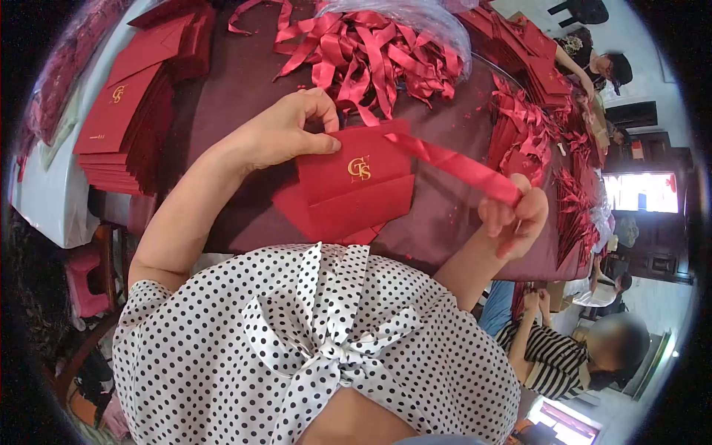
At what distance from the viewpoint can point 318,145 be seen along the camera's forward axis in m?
0.198

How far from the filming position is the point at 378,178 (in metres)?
0.272

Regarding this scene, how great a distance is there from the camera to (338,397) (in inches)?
4.83

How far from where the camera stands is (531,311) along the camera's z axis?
611 millimetres

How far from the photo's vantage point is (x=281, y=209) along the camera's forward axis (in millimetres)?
270

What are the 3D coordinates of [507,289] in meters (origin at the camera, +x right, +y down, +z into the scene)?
(0.634, 0.285, 0.767)

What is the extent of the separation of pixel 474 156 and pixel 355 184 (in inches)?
9.75

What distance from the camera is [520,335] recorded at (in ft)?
1.874

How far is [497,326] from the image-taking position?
0.746m

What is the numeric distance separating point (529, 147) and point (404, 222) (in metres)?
0.309

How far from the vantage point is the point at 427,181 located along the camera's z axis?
0.345 metres

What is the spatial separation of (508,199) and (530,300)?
829 mm

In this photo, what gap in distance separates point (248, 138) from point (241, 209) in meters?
0.130

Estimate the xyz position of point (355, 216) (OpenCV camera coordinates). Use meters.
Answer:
(0.000, -0.006, 0.287)

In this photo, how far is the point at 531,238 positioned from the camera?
0.176 meters

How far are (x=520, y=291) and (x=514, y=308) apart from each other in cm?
7.6

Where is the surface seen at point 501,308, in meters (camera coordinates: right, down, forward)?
(0.612, 0.364, 0.758)
